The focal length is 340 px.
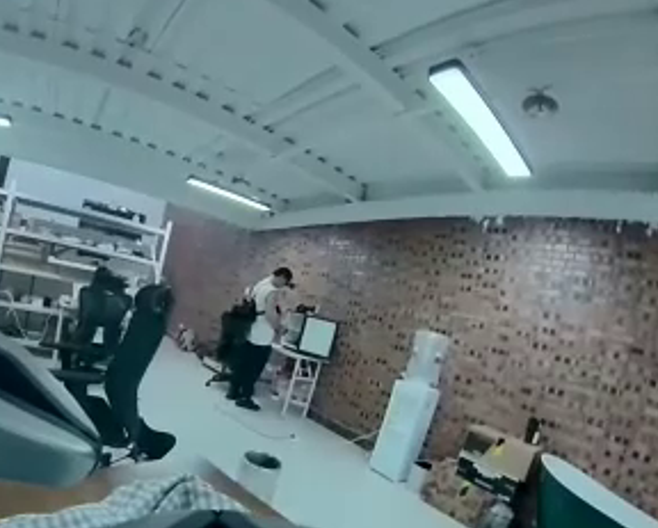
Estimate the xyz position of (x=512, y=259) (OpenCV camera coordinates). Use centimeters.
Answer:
(167.0, -8.2, 323.3)

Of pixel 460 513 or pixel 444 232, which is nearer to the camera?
pixel 460 513

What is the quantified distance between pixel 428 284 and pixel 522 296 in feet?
3.006

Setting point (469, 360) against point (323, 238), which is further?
point (323, 238)

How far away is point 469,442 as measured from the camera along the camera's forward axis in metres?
2.531

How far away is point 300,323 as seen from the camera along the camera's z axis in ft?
13.410

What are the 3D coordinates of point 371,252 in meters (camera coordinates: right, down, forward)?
(0.495, -0.137, 4.272)

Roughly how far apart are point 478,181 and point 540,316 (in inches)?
55.68

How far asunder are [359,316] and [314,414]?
1.283 metres

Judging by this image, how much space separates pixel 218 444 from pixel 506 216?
328.4 centimetres

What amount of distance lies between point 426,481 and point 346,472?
65.8 centimetres

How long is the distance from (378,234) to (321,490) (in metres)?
2.930

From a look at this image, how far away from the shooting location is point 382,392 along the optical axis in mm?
3540

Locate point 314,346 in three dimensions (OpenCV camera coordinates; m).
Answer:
(-0.146, 0.914, 3.901)

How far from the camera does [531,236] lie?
10.471 feet

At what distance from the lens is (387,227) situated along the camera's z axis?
13.973 ft

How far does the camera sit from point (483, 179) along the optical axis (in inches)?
143.48

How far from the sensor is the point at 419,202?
4.102 meters

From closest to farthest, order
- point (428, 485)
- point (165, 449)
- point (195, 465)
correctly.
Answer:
point (195, 465) → point (165, 449) → point (428, 485)

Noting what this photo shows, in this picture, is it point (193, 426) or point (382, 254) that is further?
point (382, 254)

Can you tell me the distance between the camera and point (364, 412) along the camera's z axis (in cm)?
357.5

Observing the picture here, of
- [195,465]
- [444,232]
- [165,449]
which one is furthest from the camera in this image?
[444,232]

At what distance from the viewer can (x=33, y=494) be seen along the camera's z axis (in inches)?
14.24
